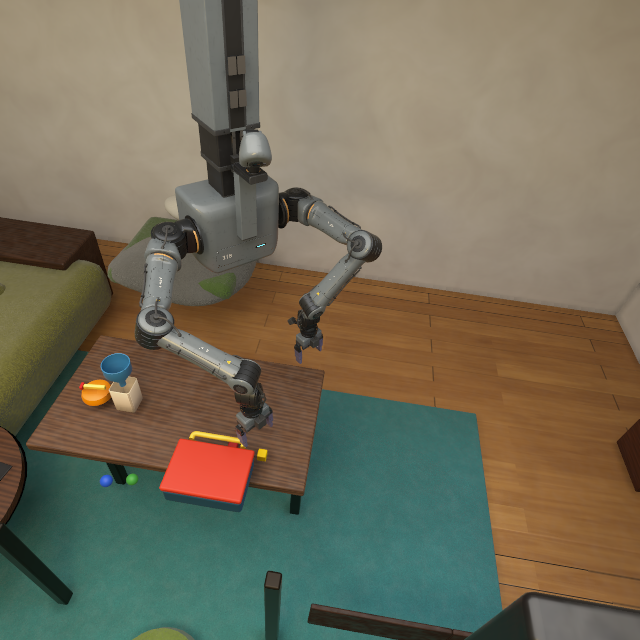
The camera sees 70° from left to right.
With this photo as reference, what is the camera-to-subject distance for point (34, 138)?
10.695ft

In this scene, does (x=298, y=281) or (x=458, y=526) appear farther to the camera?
(x=298, y=281)

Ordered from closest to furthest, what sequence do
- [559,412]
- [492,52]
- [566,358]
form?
[492,52], [559,412], [566,358]

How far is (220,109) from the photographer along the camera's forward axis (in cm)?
125.2

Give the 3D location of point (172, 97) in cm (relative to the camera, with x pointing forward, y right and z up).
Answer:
(292.6, -95.5, 144.0)

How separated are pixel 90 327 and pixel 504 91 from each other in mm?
2855

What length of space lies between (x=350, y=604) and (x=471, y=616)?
538mm

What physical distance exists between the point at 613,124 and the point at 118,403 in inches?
120.36

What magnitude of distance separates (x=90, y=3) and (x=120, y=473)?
2.65 m

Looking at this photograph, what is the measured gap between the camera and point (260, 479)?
1.56 m

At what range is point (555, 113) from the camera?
2.68 metres

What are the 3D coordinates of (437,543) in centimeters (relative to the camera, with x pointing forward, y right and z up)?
(221.4, 57.5, -109.4)

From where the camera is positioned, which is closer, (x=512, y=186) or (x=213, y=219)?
(x=213, y=219)

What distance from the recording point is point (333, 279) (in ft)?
5.08

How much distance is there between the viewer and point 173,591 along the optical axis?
1.98 m

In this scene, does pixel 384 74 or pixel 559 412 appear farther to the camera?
pixel 559 412

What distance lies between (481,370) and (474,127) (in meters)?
1.57

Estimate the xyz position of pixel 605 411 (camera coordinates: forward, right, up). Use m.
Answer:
(2.912, 1.839, -0.589)

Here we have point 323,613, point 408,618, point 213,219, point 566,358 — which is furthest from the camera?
point 566,358

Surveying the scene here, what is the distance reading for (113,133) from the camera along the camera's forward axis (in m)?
3.15

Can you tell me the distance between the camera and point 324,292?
156.3 cm

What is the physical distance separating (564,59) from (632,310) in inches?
76.18

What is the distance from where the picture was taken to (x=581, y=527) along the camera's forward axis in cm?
235.0
